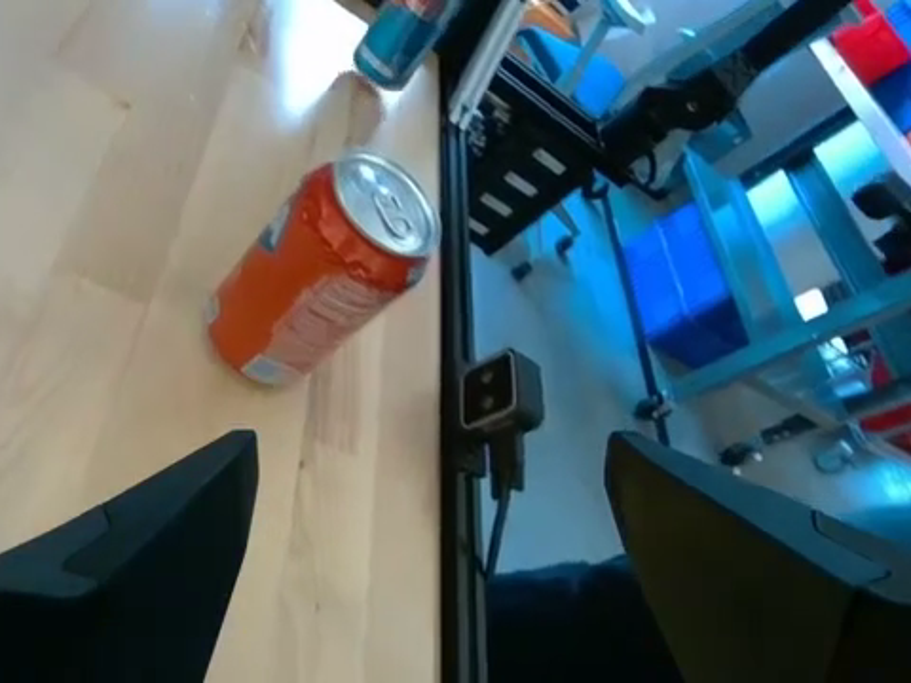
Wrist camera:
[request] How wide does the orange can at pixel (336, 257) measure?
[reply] Roughly 5.9 cm.
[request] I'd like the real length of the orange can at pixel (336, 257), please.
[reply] I'd guess 12.7 cm.
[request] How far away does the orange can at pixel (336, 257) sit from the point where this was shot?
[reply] That's 24.4 cm.
